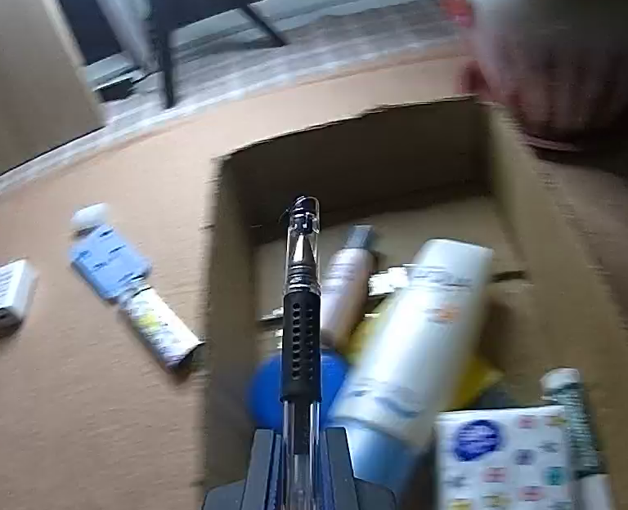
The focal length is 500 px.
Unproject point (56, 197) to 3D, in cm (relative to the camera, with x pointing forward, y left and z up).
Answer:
(44.5, 25.0, 6.2)

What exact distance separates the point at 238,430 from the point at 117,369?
0.121 metres

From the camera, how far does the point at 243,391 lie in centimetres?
23.8

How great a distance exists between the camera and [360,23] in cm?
53.0

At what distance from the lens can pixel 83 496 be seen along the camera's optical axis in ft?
0.797

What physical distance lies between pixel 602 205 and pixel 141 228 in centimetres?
33.2

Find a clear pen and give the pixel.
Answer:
(300,319)

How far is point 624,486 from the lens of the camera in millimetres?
159

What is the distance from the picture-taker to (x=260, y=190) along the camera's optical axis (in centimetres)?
31.8

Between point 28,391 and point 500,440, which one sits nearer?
point 500,440

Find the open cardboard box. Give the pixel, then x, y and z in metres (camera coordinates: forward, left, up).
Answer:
[213, 319], at (0.229, 0.046, -0.029)

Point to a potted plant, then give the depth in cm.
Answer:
[557, 17], 23.7 cm

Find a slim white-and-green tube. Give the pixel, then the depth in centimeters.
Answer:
(579, 442), 18.4 centimeters

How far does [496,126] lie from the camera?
0.276m

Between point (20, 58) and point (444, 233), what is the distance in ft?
1.534

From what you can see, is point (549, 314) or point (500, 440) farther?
point (549, 314)

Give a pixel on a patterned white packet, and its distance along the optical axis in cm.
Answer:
(508,482), 16.7 cm

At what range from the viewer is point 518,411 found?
7.28 inches

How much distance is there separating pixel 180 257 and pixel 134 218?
0.242 ft

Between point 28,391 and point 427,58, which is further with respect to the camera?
point 427,58

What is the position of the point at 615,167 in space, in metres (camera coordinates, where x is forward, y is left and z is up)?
(0.307, -0.211, 0.067)

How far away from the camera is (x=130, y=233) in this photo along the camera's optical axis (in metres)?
0.377

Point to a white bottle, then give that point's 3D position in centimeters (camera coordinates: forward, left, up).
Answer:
(419, 336), at (22.3, -4.8, -3.6)
